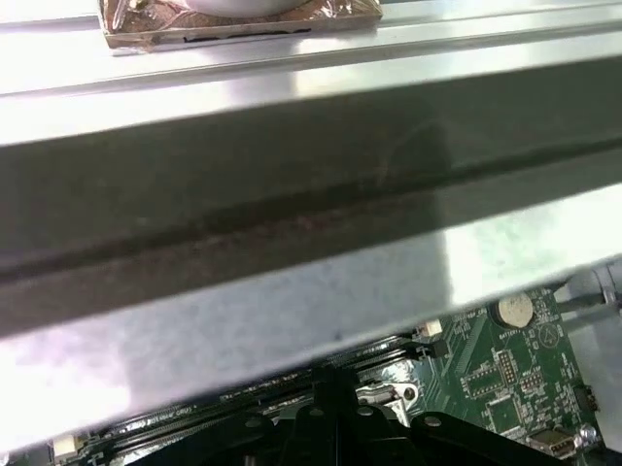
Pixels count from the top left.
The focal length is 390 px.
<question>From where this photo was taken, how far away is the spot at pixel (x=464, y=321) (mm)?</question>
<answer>194 mm.</answer>
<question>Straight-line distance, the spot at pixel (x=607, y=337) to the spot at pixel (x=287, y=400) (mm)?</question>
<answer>195 mm.</answer>
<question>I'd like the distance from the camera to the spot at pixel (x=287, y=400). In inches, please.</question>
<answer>6.7 in.</answer>
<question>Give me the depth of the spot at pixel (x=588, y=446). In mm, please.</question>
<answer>195 mm.</answer>
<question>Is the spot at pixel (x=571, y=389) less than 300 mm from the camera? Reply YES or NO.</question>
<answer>YES.</answer>
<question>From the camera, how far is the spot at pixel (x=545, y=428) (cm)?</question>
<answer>19.2 cm.</answer>
